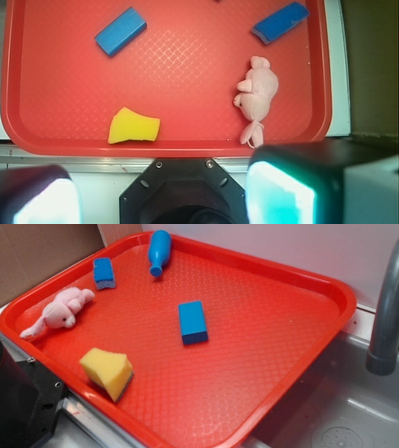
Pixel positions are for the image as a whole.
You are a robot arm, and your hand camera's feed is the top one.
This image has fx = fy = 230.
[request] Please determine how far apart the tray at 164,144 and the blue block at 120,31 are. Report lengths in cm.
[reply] 15.0 cm
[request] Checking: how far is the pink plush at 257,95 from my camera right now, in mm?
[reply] 261 mm
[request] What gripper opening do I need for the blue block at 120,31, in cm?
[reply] 3.3 cm
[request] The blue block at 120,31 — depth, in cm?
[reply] 28.5 cm
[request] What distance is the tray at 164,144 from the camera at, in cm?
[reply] 27.9 cm
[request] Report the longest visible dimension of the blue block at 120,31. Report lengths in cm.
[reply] 6.3 cm
